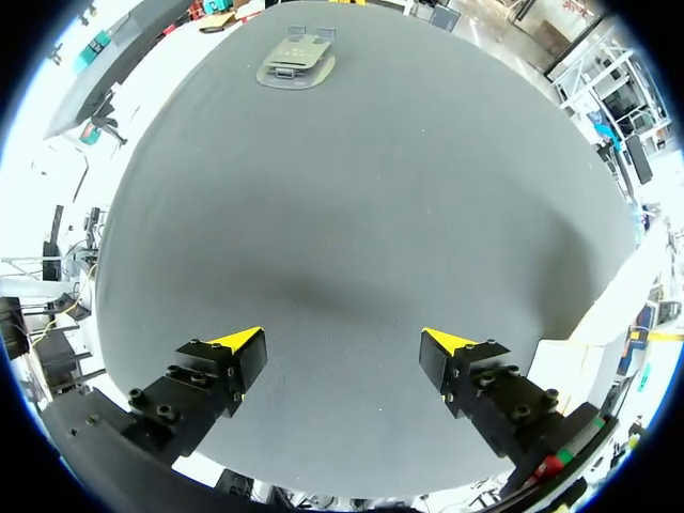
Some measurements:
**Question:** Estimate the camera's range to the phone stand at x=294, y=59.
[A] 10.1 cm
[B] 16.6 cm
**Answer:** [B]

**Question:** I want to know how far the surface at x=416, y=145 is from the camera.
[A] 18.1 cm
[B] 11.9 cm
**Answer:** [A]

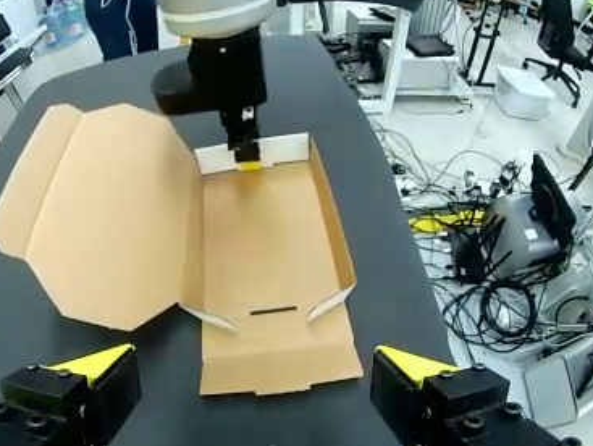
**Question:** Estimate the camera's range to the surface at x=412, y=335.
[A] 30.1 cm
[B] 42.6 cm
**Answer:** [A]

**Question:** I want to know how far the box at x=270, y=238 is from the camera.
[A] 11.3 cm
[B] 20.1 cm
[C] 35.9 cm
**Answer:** [C]

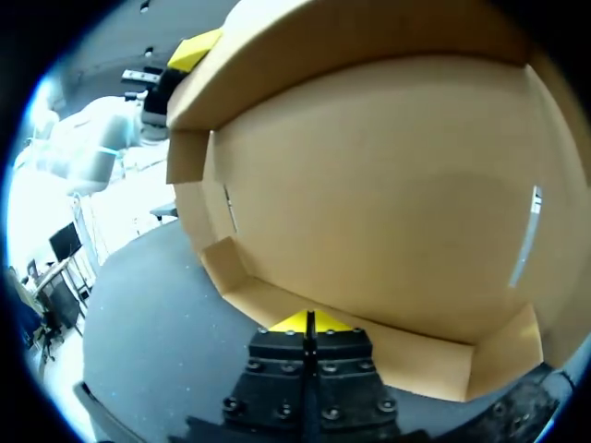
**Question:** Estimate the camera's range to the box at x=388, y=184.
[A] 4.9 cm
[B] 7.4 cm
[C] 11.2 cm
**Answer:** [B]

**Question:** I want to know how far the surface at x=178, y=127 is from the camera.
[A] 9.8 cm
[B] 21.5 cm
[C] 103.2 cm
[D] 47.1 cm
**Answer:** [A]

